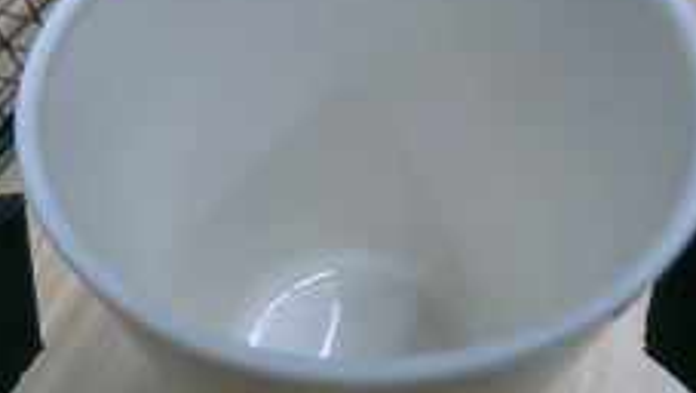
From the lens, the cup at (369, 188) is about 140 millimetres away.
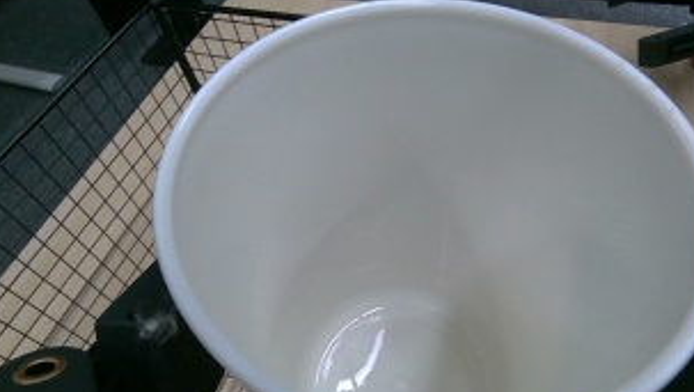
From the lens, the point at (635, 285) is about 65 millimetres away.
